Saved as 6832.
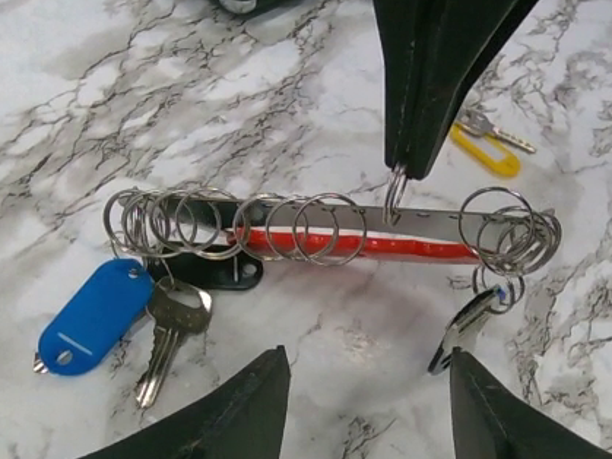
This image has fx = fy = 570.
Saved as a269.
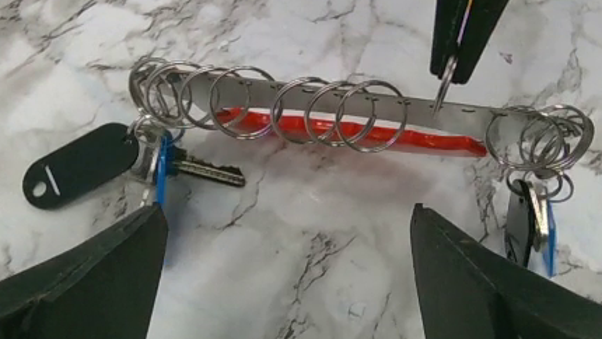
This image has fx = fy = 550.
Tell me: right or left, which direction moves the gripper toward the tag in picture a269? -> Left
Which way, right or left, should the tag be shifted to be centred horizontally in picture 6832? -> Left
